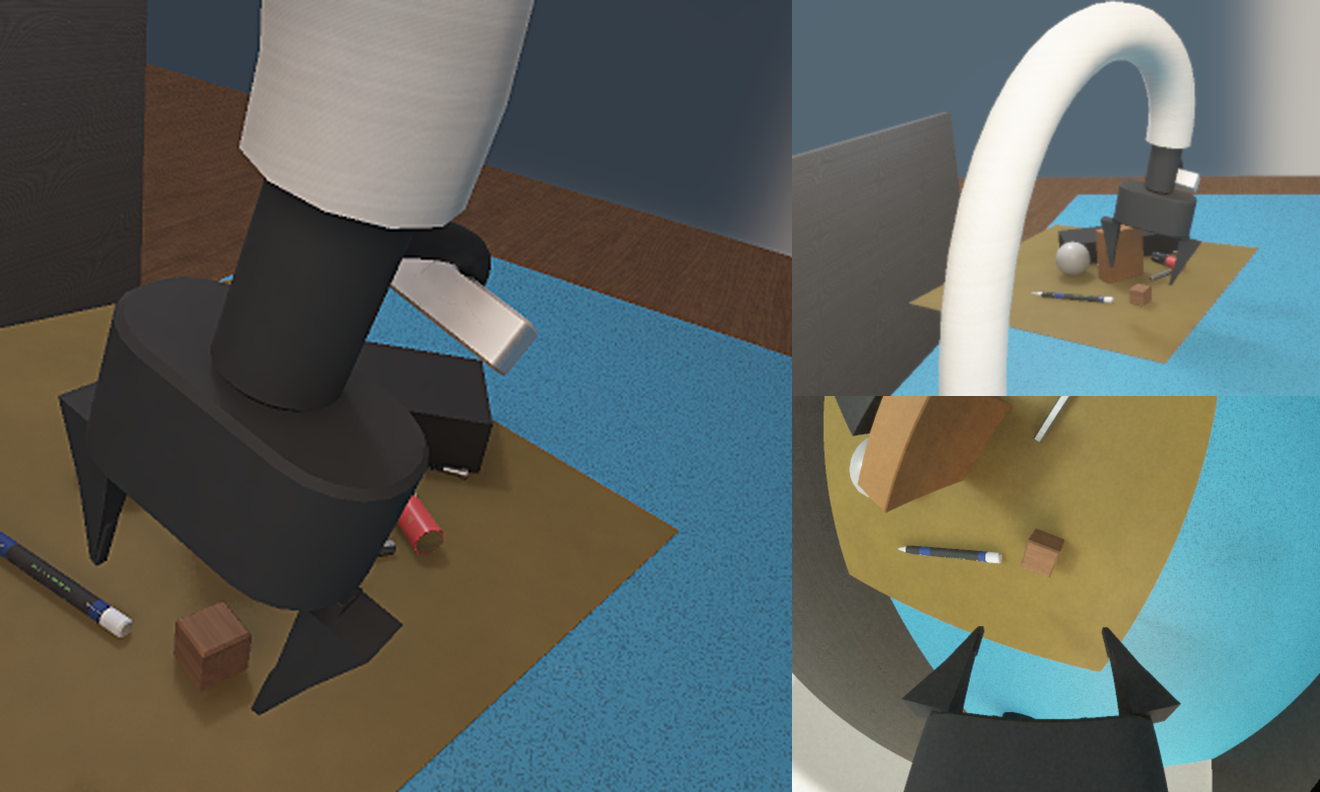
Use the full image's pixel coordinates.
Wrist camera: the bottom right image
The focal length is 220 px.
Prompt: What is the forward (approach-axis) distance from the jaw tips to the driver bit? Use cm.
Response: Roughly 4.2cm

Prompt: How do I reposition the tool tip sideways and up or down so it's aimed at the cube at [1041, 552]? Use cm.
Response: Left: 0.2cm / up: 4.3cm

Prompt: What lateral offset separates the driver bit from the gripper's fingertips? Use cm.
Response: Right: 0.6cm

